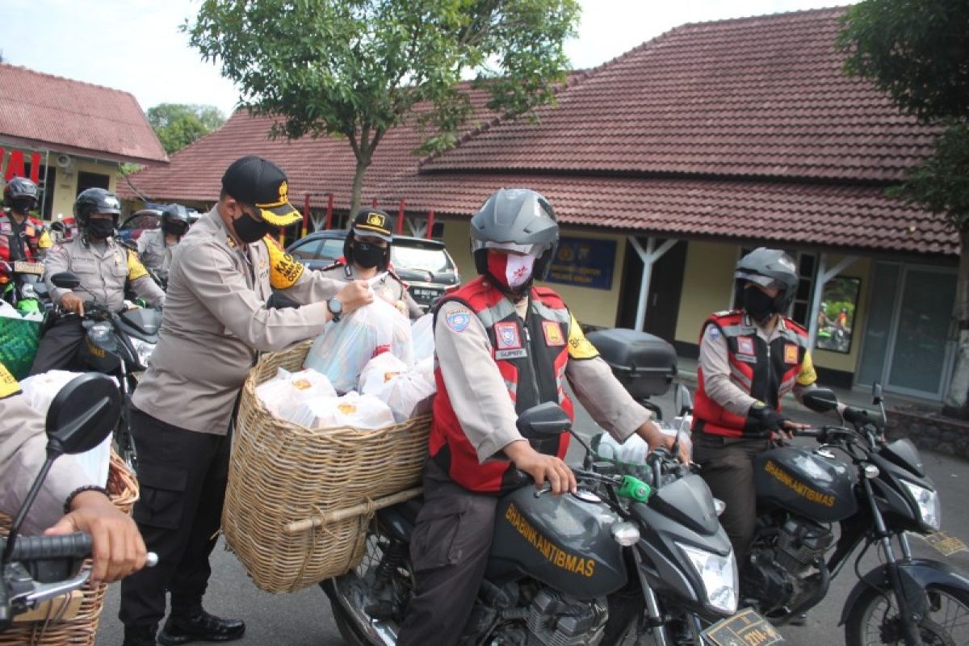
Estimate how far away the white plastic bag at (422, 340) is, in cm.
383.8
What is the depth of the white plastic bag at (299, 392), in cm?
294.9
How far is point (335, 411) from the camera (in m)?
2.82
